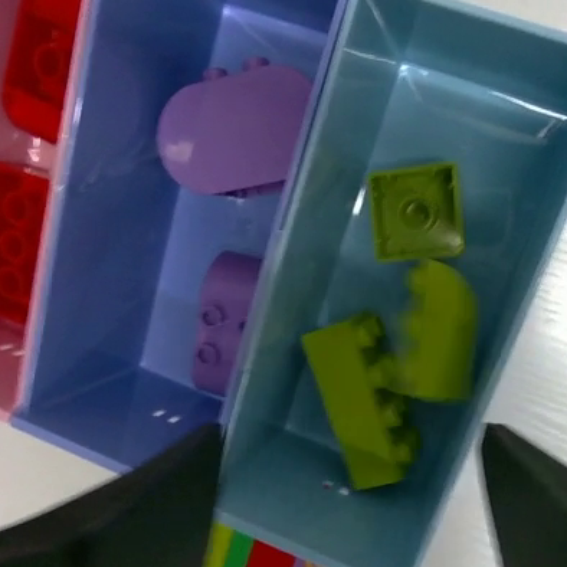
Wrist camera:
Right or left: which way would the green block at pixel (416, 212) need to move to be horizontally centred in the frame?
left

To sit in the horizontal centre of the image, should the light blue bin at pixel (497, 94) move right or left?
left

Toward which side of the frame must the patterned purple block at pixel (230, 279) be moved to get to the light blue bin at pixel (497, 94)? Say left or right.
right

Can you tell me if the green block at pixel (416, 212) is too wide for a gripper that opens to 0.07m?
no

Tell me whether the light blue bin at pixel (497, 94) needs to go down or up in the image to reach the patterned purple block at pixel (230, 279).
down

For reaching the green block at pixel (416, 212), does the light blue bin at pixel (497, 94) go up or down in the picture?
down

